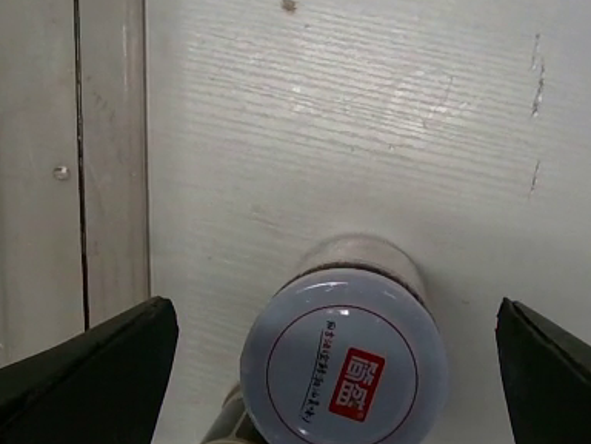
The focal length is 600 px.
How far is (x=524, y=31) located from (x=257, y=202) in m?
0.135

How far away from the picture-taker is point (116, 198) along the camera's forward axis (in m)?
0.279

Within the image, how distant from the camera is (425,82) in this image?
254 millimetres

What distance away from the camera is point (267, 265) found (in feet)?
0.891

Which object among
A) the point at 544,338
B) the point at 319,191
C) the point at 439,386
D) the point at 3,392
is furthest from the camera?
the point at 319,191

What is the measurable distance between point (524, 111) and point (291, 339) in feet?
0.484

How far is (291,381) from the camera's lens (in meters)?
0.175

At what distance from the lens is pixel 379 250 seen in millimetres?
246

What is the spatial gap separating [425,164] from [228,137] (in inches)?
3.40

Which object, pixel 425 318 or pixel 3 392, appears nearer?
pixel 3 392

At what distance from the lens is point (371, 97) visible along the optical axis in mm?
258

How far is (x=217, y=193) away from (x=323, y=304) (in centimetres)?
11.4

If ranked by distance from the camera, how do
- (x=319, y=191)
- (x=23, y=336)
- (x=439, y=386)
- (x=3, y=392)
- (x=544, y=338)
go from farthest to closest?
(x=23, y=336), (x=319, y=191), (x=439, y=386), (x=544, y=338), (x=3, y=392)

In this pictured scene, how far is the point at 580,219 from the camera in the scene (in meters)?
0.249

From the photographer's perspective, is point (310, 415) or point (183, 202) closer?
point (310, 415)

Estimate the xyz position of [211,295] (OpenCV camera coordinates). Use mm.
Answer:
(-37, 33, 277)

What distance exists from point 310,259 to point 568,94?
0.427 feet

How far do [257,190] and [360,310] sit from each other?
0.368ft

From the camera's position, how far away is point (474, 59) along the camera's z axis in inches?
9.86

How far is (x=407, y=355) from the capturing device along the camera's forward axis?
169mm

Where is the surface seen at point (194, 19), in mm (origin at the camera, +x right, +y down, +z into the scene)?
(-42, -86, 267)

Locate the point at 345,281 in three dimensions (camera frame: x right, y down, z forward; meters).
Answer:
(0.015, 0.017, 0.172)

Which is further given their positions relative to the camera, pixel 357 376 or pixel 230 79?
pixel 230 79
